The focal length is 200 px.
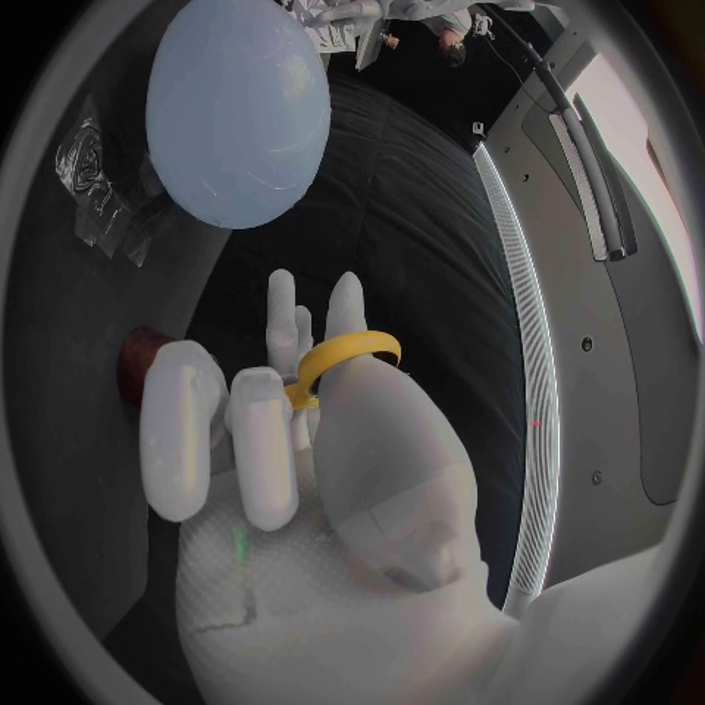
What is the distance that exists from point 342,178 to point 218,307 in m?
0.84

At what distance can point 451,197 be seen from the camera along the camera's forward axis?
4.336ft

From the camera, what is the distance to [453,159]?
1631mm

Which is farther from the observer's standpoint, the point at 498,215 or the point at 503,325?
the point at 498,215

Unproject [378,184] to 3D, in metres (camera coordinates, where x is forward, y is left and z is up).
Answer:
(1.014, -0.184, 0.804)

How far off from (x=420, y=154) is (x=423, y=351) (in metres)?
1.52

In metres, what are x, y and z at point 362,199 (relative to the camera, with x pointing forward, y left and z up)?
(0.933, -0.078, 0.654)

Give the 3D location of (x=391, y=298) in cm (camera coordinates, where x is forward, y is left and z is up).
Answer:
(84.5, -19.4, 18.8)

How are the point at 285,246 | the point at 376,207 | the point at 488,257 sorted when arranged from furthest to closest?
the point at 488,257 > the point at 376,207 > the point at 285,246

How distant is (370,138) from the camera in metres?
1.15

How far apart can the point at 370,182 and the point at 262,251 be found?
735 mm

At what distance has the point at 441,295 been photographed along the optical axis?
97.1 centimetres

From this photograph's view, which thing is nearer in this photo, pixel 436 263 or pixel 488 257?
pixel 436 263

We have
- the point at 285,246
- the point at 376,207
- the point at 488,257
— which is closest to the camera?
the point at 285,246

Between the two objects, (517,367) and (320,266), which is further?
(517,367)

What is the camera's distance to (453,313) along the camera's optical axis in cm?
97.6

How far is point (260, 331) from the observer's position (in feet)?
2.08

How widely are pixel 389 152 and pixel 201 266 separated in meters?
1.52

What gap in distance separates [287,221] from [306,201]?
0.453 feet

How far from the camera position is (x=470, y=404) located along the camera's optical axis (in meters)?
0.89

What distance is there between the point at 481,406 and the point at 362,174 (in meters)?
1.25

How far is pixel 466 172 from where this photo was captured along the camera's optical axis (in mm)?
1654

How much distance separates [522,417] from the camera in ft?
3.33
